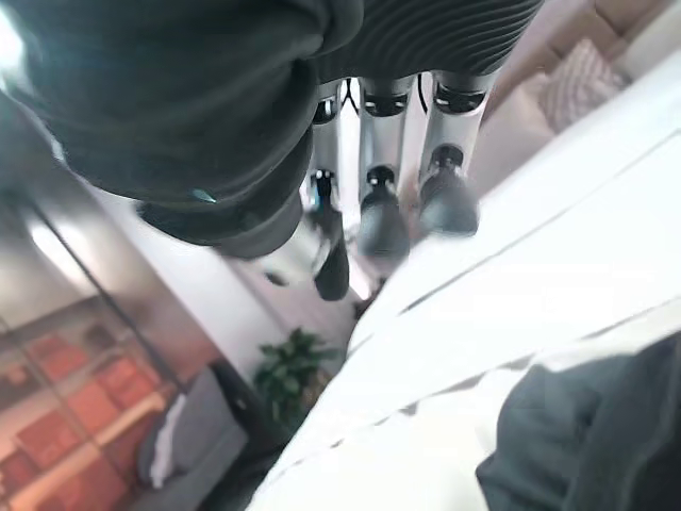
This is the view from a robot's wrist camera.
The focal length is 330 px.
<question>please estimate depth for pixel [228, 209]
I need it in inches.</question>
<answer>around 3 in</answer>
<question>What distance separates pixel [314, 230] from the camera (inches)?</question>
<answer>around 6 in</answer>
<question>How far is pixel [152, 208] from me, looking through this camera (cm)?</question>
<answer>around 9 cm</answer>
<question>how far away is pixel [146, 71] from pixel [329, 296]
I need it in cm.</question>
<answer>around 14 cm</answer>
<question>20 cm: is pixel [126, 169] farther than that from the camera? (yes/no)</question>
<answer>no</answer>
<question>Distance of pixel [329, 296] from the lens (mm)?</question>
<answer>around 179 mm</answer>
